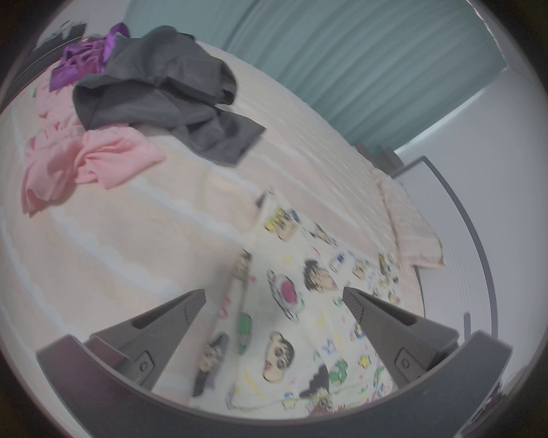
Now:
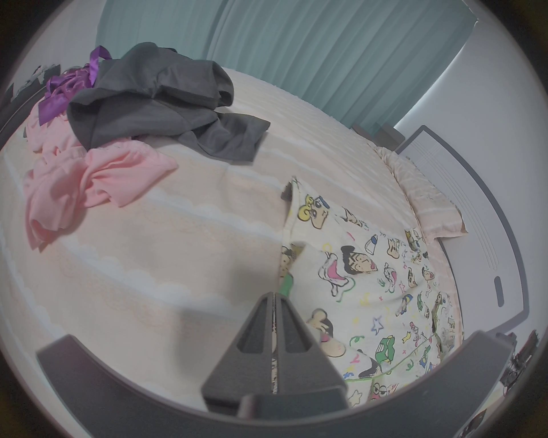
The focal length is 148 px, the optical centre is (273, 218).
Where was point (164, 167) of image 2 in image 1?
[151, 157]
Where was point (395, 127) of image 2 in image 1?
[395, 151]
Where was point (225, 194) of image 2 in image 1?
[202, 193]
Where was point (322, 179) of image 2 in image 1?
[303, 192]
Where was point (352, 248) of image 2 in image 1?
[316, 263]
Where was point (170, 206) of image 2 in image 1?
[149, 196]
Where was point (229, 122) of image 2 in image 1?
[226, 122]
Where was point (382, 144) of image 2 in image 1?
[379, 166]
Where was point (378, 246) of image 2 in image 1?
[344, 265]
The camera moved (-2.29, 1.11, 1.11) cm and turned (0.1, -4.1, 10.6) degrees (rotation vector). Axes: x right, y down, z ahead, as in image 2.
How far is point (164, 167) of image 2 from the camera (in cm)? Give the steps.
Match in image 1: (151, 157)
Lens distortion: too large to triangulate
Depth by eye ~ 12.9 cm
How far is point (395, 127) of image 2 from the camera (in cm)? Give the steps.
Match in image 1: (395, 151)
Lens distortion: too large to triangulate
Depth by eye ~ 103.7 cm
